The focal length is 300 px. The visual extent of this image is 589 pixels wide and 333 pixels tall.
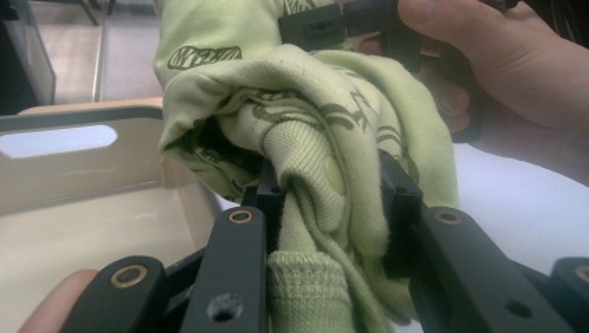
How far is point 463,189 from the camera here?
1.271 feet

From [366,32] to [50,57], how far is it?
2669 mm

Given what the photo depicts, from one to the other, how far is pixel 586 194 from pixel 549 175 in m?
0.047

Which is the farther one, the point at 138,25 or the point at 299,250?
the point at 138,25

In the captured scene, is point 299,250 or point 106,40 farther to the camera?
point 106,40

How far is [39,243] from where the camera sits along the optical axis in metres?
0.252

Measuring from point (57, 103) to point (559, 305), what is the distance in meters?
2.111

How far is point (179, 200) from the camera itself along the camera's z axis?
310mm

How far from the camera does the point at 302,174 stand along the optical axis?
80 mm

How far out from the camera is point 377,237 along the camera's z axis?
0.081 meters

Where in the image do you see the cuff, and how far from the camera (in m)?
(306, 292), 0.069 m

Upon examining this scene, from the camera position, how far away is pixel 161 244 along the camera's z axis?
27.0cm

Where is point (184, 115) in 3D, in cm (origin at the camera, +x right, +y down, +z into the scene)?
(-3.9, -1.8, 10.5)

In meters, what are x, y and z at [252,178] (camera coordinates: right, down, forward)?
(-0.019, 0.005, 0.135)

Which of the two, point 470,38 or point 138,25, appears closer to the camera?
point 470,38

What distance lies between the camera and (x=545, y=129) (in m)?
0.182

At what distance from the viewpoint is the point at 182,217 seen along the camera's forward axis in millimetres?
296

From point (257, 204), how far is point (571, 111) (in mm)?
181
